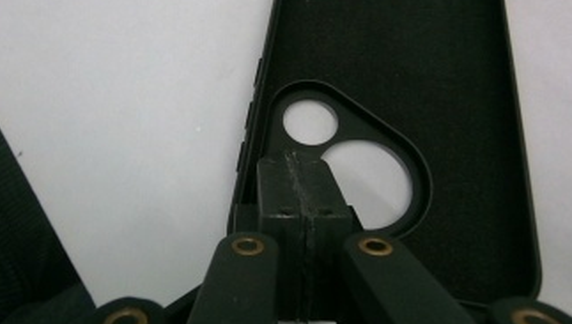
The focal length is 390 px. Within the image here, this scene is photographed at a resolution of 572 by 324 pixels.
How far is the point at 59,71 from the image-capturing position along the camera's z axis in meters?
0.129

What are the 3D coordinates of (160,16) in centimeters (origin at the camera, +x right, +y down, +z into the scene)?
(-4.7, -5.5, 14.1)

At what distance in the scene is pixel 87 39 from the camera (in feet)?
0.443

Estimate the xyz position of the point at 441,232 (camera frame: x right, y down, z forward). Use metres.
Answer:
(0.045, 0.020, 0.114)

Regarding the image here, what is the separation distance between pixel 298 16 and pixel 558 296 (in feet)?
0.388

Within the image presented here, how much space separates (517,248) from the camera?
11.4 centimetres

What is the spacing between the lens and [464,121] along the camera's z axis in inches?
5.08

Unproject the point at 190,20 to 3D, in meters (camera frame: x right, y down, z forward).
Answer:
(-0.036, -0.053, 0.140)

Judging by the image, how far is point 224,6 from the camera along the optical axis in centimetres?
14.4

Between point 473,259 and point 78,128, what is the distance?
4.93 inches

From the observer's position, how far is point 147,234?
0.358 ft

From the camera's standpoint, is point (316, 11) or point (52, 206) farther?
point (316, 11)

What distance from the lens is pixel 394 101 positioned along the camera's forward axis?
13.0cm

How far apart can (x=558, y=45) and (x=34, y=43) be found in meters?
0.189

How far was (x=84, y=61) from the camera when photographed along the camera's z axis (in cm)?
13.1

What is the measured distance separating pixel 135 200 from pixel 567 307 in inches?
4.85

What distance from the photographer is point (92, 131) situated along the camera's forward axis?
12.1 cm

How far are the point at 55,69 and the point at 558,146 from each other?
0.169 m

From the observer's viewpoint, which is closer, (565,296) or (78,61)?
(565,296)
